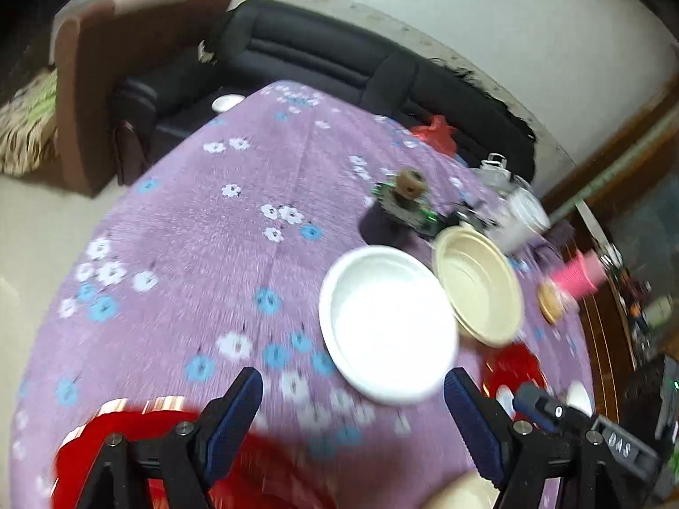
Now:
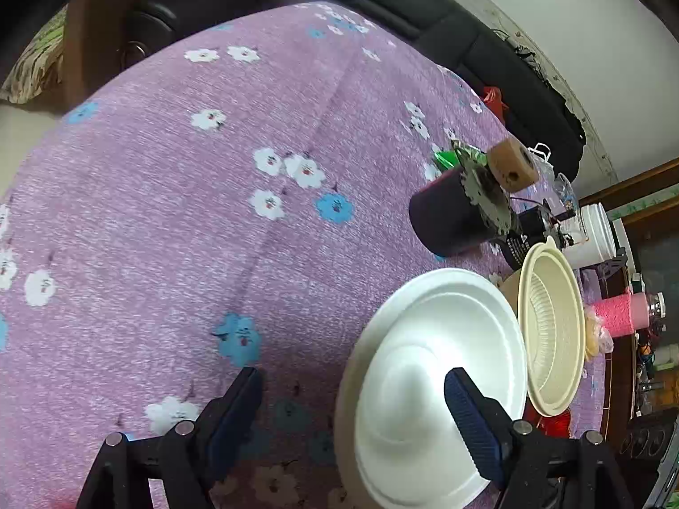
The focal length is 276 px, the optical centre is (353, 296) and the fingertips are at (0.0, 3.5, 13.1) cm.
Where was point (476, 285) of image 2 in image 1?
[392, 254]
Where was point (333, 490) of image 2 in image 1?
[333, 392]
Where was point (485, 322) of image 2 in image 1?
[406, 275]
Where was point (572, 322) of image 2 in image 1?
[504, 281]
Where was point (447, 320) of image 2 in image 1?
[381, 278]
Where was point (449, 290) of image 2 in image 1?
[375, 258]
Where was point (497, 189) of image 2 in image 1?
[409, 200]
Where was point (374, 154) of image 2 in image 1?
[331, 197]
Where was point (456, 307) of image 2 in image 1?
[382, 269]
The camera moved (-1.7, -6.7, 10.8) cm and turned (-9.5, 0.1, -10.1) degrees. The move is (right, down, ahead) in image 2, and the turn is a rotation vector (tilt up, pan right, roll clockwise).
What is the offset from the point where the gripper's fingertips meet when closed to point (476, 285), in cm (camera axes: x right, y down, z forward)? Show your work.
Match in image 1: (392, 254)
Lens distortion: too large to triangulate
Depth by eye ≈ 13.0 cm
Right of the camera ≈ 6.2 cm
Down from the camera ≈ -0.5 cm
Offset = (right, down, depth) - fingertips = (6.2, -0.5, 13.0) - (0.0, 3.5, 13.1) = (6.2, -4.0, -0.1) cm
Between the fingers? no
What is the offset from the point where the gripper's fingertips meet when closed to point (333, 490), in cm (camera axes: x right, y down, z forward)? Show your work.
Match in image 1: (333, 392)
Lens distortion: too large to triangulate
Depth by eye ≈ 12.2 cm
Right of the camera ≈ -1.1 cm
Down from the camera ≈ 10.6 cm
Offset = (right, down, depth) - fingertips = (-1.1, 10.6, 12.2) - (0.0, 3.5, 13.1) = (-1.1, 7.1, -0.9) cm
Between the fingers? no
